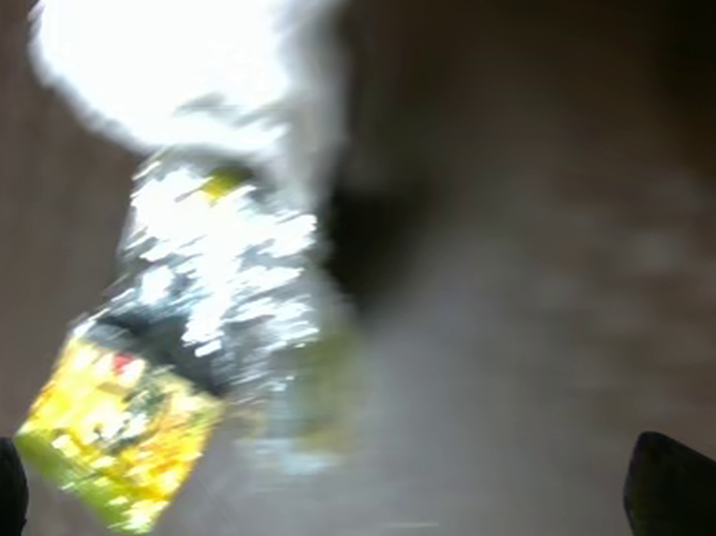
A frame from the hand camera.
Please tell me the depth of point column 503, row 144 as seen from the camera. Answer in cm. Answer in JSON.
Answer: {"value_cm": 15.8}
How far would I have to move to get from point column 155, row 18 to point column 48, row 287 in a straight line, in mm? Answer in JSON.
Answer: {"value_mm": 98}
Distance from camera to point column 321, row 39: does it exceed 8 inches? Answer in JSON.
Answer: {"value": false}
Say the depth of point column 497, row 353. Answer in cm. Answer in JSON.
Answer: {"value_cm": 17.2}
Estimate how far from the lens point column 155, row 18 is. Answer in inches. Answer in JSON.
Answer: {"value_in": 5.8}
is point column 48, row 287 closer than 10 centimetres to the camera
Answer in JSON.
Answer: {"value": false}
